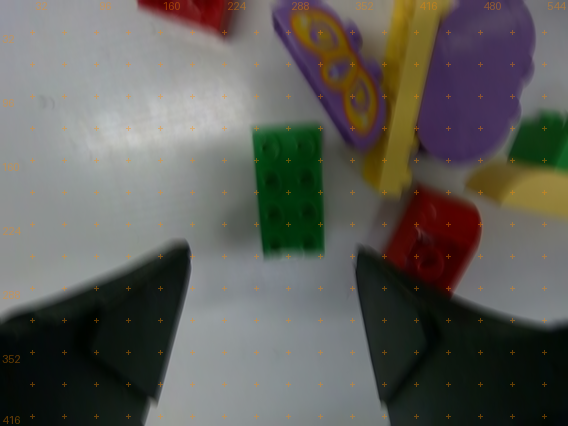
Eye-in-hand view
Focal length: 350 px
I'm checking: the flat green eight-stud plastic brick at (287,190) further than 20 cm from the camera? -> nope
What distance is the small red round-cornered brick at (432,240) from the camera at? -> approx. 16.4 cm
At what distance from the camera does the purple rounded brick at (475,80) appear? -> approx. 13.2 cm
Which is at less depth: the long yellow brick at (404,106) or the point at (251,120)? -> the long yellow brick at (404,106)
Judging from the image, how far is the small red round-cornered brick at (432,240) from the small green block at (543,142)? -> approx. 6.2 cm
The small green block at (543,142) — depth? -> approx. 15.0 cm
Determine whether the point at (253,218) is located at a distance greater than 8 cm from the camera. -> yep
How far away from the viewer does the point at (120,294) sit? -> approx. 9.1 cm
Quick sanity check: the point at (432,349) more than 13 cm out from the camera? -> nope
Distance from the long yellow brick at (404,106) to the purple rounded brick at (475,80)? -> approx. 2.8 cm
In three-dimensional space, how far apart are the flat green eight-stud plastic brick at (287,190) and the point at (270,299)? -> approx. 6.6 cm
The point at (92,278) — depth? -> approx. 18.9 cm
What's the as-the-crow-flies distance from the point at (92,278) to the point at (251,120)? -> approx. 12.2 cm
